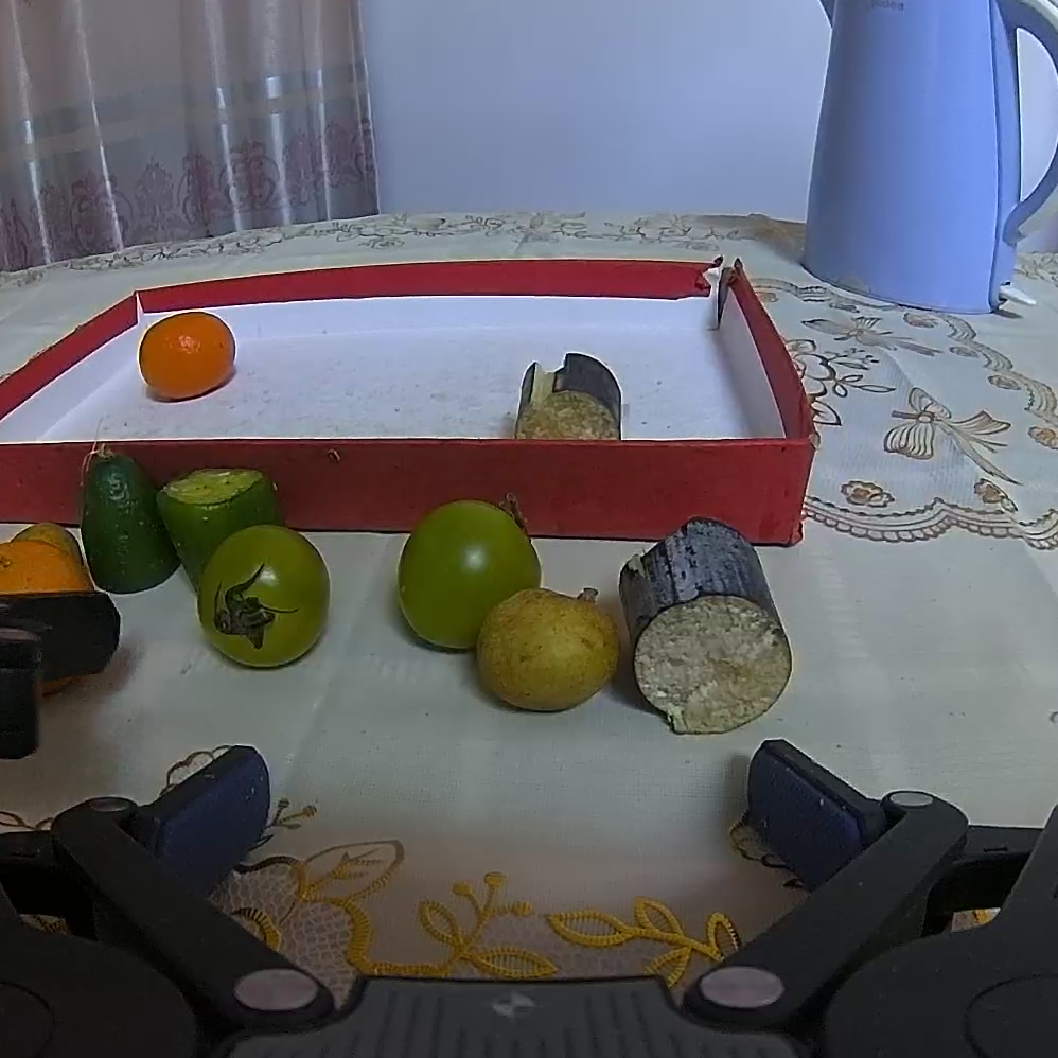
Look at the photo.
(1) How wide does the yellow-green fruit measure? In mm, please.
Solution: 32mm
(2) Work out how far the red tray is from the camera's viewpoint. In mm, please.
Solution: 228mm
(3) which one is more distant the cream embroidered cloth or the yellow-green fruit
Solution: The cream embroidered cloth
